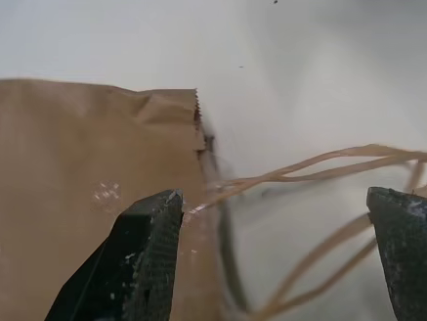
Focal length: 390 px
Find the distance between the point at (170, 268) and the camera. 8.8 centimeters
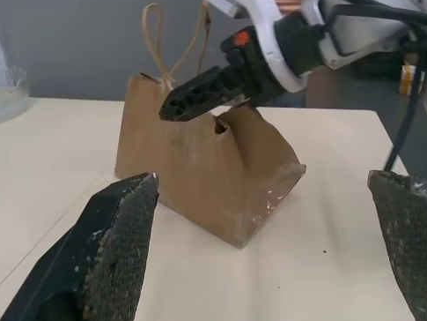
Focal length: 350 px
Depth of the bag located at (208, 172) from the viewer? 32.7 centimeters
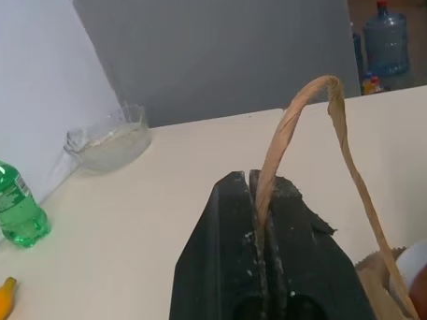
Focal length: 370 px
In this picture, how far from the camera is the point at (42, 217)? 56.1 centimeters
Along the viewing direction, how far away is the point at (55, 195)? 66.4 centimeters
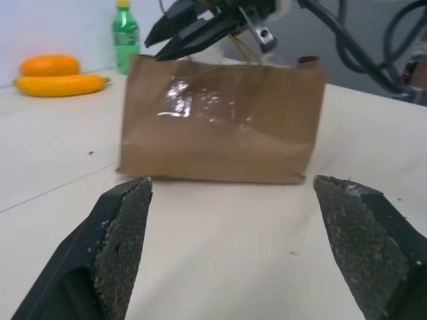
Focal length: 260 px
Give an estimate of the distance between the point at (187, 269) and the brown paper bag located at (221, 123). 14.1 centimeters
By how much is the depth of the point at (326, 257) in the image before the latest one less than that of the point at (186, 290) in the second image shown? 23.2 centimeters
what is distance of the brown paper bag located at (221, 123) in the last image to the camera 26.8 centimeters
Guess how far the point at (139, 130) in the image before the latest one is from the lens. 69.1 centimeters
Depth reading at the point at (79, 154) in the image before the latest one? 65.5 centimeters
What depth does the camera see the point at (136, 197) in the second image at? 8.5 centimeters
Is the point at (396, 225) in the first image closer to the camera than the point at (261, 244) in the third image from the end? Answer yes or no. Yes
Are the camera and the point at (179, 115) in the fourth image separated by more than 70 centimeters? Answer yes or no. No
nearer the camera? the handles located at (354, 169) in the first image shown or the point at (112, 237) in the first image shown The point at (112, 237) in the first image shown
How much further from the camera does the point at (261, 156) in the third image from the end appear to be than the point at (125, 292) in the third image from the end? 24.5 centimeters
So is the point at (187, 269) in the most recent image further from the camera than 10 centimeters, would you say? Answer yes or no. Yes
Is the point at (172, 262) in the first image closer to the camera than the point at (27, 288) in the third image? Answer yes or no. Yes
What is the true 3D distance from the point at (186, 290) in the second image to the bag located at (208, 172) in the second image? 10.4 centimeters
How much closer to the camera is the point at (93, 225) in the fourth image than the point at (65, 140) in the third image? 65.5 centimeters
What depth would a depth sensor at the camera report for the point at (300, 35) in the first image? 24.8 centimeters
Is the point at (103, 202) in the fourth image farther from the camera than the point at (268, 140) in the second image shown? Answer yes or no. No
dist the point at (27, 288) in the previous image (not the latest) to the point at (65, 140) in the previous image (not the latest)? 32.8 centimeters
